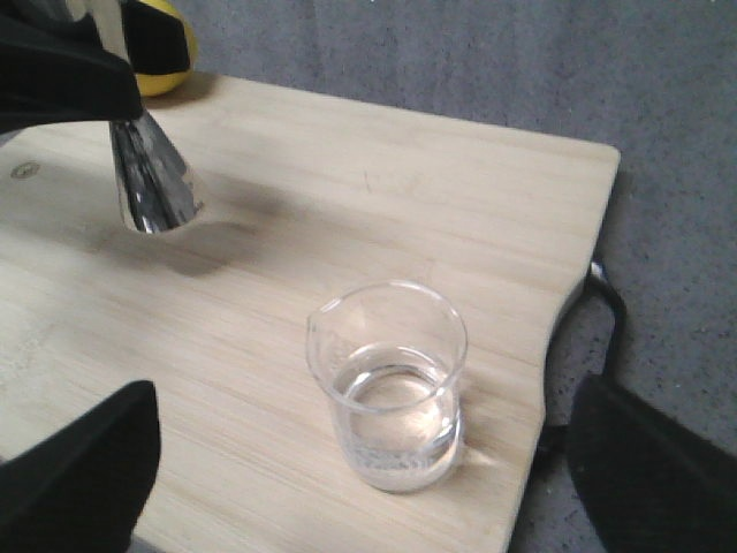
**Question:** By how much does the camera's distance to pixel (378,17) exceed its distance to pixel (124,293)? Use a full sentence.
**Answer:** Taking pixel (124,293) as the reference, pixel (378,17) is farther away by 22.7 cm.

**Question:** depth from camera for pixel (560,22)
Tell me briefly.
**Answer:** The camera is separated from pixel (560,22) by 46.9 cm.

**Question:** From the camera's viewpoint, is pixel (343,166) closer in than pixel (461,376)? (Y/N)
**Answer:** N

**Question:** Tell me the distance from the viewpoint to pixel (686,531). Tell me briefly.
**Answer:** The scene depth at pixel (686,531) is 7.9 cm.

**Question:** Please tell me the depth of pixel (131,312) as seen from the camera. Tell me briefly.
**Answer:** The camera sees pixel (131,312) at a depth of 26.8 cm.

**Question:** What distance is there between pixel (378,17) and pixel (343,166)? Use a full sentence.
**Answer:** Measured in 3D, the distance from pixel (378,17) to pixel (343,166) is 23.5 cm.

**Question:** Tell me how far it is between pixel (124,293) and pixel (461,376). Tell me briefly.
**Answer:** The 3D distance between pixel (124,293) and pixel (461,376) comes to 16.7 cm.

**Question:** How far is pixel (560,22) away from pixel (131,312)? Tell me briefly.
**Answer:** The 3D distance between pixel (560,22) and pixel (131,312) comes to 40.2 cm.

